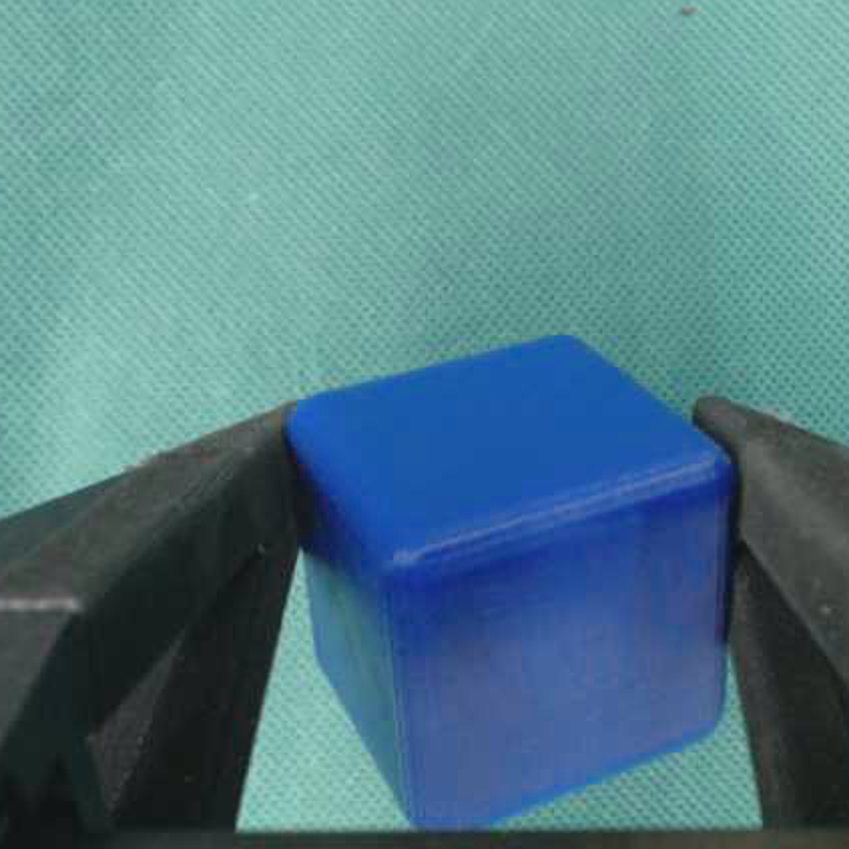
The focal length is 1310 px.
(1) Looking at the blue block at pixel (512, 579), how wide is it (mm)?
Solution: 47 millimeters
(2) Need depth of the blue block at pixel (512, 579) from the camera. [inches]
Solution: 4.8 inches
